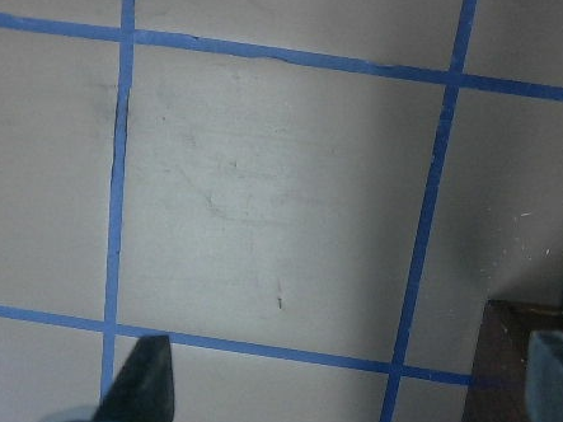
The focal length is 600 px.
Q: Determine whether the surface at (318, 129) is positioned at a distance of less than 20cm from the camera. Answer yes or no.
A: No
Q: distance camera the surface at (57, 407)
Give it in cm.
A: Approx. 52.7cm
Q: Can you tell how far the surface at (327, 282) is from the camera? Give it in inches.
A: Approx. 18.6in
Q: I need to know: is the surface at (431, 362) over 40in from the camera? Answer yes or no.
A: No
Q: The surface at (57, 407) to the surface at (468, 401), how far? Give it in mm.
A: Approx. 349mm
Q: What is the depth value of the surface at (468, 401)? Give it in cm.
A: Approx. 48.2cm
